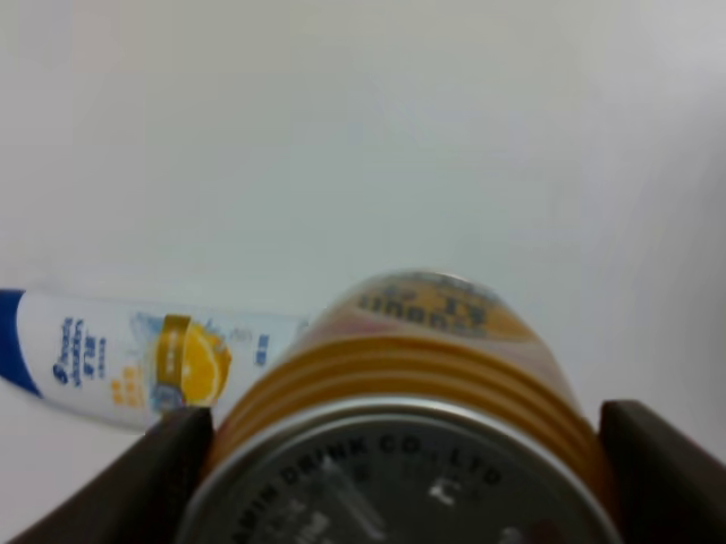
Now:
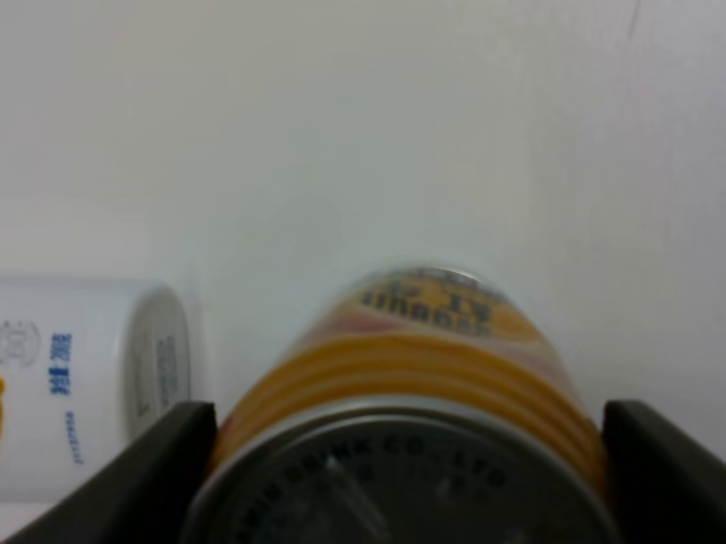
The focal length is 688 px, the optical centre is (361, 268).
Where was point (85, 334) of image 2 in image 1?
[274, 332]
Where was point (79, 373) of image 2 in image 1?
[270, 349]
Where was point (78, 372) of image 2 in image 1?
[270, 349]
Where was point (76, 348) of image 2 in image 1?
[270, 338]
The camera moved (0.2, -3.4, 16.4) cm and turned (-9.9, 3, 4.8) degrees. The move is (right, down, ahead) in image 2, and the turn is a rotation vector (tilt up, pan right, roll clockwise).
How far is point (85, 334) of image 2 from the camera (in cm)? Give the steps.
Same point in image 1: (274, 332)
Lens distortion: small
With the camera's turn undone = (274, 332) rotated by (9.9, -3, -4.8) degrees = (238, 222)
Parallax in x = 238 - 85 = 153 px
Pixels from centre = 238 - 361 = -123 px
Depth = (focal length × move right - pixels from centre × move ahead) / parallax = (688 × 0.2 - (-123) × 16.4) / 153 = (137.6 - (-2017.2)) / 153 = 2154.8 / 153 = 14.1 cm
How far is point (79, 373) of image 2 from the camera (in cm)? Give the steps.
Same point in image 1: (270, 349)
Lens distortion: small
With the camera's turn undone = (270, 349) rotated by (9.9, -3, -4.8) degrees = (236, 239)
Parallax in x = 236 - 79 = 157 px
Pixels from centre = 236 - 361 = -125 px
Depth = (focal length × move right - pixels from centre × move ahead) / parallax = (688 × 0.2 - (-125) × 16.4) / 157 = (137.6 - (-2050)) / 157 = 2187.6 / 157 = 13.9 cm
